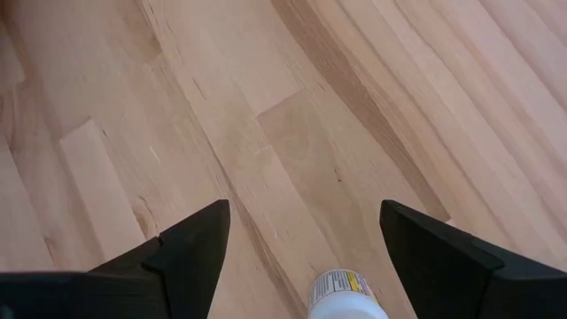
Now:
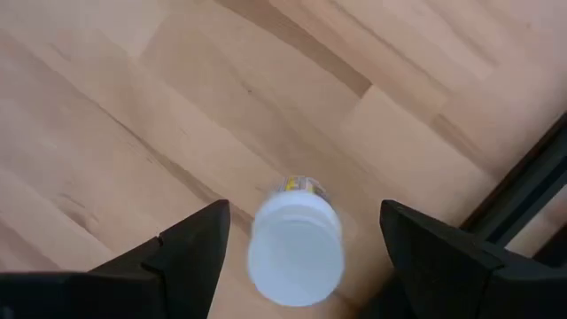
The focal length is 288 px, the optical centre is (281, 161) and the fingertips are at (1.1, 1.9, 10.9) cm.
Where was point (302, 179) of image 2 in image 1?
[361, 279]
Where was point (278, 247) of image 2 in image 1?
out of view
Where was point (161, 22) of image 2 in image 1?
[288, 96]
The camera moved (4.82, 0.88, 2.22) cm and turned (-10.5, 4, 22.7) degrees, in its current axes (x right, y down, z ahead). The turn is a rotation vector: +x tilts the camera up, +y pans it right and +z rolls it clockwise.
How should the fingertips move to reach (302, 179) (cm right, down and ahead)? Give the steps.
Match in image 1: (361, 279)
Lens distortion: small
Without the rotation = (361, 279) rotated by (10.5, -4, -22.7) degrees = (364, 188)
Shift in x = 364 - 302 = 62 px
Pixels from centre = 364 - 281 = 83 px
Depth = (focal length * move right - pixels from centre * move ahead) / shift = (288 * 4.82 - 83 * 2.22) / 62 = (1388.16 - 184.26) / 62 = 1203.9 / 62 = 19.4 cm
Right of the camera = (x - centre x) * depth / focal length = (302 - 281) * 19.4 / 288 = 1.4 cm
Down from the camera = (y - centre y) * depth / focal length = (179 - 161) * 19.4 / 288 = 1.2 cm
From the fingertips = (right, down, depth) - fingertips = (1.4, 1.2, 19.4) - (1.1, 1.9, 10.9) = (0.3, -0.7, 8.5) cm
Between the fingers? no
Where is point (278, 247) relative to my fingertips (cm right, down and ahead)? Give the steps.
Match in image 1: out of view, so can't triangulate
Depth by eye ~ 13.3 cm
Right of the camera = (x - centre x) * depth / focal length = (278 - 281) * 13.3 / 288 = -0.1 cm
Down from the camera = (y - centre y) * depth / focal length = (247 - 161) * 13.3 / 288 = 4.0 cm
From the fingertips = (right, down, depth) - fingertips = (-0.1, 4.0, 13.3) - (1.1, 1.9, 10.9) = (-1.2, 2.1, 2.4) cm
Between the fingers? no
